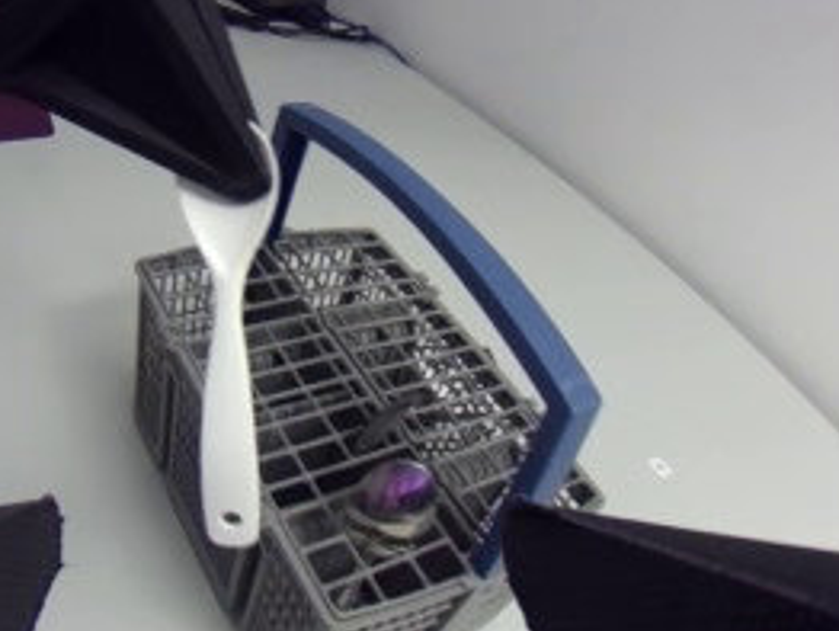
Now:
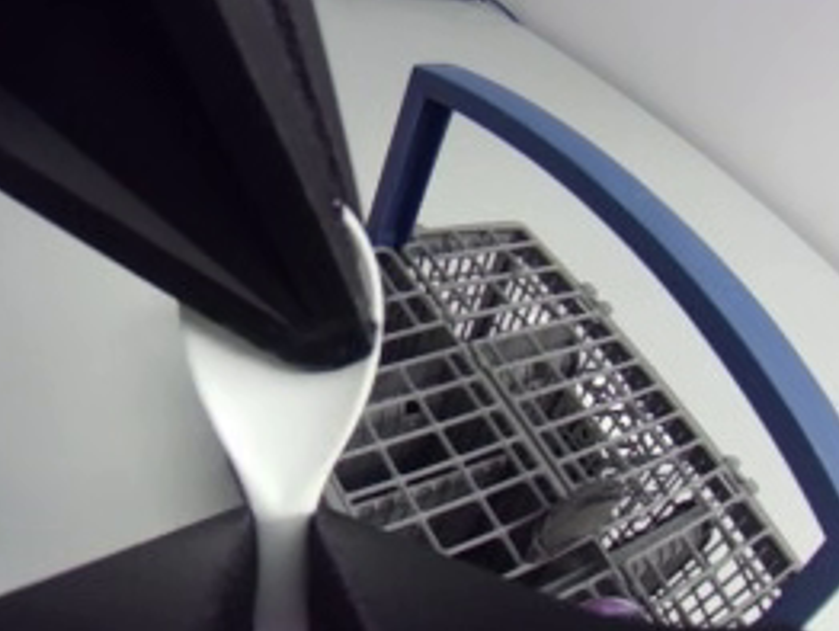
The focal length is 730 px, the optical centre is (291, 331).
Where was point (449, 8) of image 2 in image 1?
[346, 51]
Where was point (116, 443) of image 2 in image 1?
[46, 404]
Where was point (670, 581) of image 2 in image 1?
[472, 478]
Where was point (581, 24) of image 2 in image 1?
[463, 67]
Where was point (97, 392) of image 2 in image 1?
[29, 365]
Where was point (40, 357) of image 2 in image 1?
out of view
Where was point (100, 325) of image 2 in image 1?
[32, 313]
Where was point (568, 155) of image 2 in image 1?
[378, 166]
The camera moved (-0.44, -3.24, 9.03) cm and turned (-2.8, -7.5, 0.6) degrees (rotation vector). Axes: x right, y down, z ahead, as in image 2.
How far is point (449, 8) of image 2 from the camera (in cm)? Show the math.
Same point in image 1: (346, 51)
Lens distortion: too large to triangulate
Depth by eye ≈ 89.9 cm
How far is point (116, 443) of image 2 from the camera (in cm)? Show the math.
Same point in image 1: (46, 404)
Lens distortion: too large to triangulate
Depth by eye ≈ 36.7 cm
